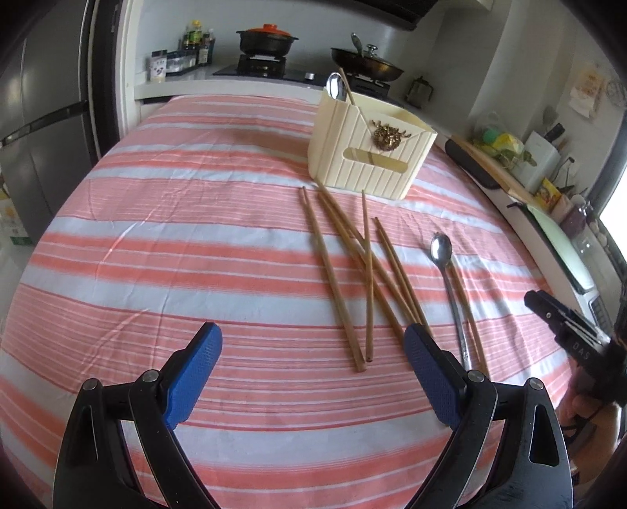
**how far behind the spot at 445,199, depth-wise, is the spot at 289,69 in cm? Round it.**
44

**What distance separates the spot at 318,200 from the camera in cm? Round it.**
30

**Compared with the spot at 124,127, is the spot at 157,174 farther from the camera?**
nope

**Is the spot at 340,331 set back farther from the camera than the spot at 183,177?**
nope

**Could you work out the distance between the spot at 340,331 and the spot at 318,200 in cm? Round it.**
17

